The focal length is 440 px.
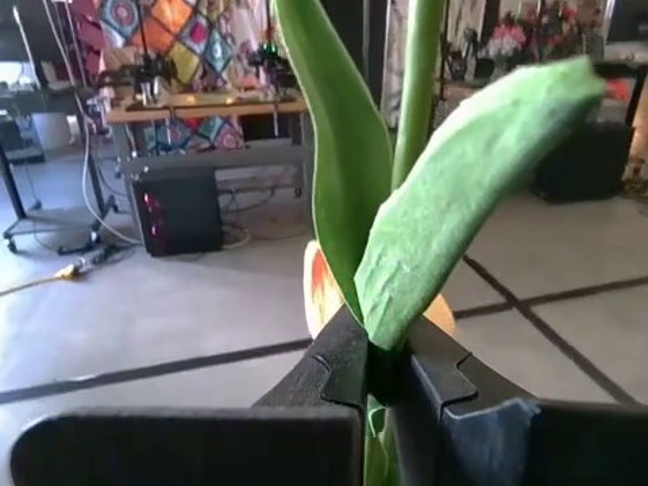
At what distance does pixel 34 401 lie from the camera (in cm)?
175.0

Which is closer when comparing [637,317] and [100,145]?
[637,317]

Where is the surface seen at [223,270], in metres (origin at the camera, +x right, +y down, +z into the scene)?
(-0.600, 0.166, 2.635)

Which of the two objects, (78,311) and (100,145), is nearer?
(78,311)

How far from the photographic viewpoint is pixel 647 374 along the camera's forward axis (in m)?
1.739

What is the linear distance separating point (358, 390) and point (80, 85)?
3.191m

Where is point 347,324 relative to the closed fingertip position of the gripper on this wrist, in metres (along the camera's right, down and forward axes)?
(-0.008, -0.004, -0.022)

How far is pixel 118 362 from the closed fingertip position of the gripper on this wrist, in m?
2.103

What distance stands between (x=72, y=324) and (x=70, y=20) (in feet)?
5.977

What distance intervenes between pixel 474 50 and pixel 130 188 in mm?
2906

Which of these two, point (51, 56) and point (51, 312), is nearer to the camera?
point (51, 312)

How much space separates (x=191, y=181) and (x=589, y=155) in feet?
9.556

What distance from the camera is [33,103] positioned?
100.98 inches

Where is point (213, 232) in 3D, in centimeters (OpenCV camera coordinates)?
(-71.5, -6.6, 287.2)

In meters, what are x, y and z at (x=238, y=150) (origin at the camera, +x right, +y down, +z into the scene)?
(-0.569, -0.615, 2.933)

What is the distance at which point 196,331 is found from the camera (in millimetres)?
2121

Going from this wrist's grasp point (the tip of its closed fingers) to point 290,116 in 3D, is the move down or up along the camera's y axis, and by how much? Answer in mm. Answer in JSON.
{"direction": "up", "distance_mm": 924}

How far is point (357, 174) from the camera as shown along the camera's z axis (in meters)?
0.096

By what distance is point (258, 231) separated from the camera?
10.215 ft

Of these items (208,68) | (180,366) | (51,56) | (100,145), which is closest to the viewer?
(180,366)

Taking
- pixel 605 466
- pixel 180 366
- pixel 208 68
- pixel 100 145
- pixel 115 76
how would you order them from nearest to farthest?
1. pixel 605 466
2. pixel 180 366
3. pixel 115 76
4. pixel 100 145
5. pixel 208 68

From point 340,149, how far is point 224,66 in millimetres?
4866

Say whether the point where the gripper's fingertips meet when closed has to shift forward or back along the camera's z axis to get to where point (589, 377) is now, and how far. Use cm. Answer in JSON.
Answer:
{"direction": "forward", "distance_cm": 163.5}

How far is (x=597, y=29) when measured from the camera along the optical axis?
4.034 m

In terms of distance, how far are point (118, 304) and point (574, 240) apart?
281.8 centimetres

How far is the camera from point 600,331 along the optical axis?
6.567ft

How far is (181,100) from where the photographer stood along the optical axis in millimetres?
2823
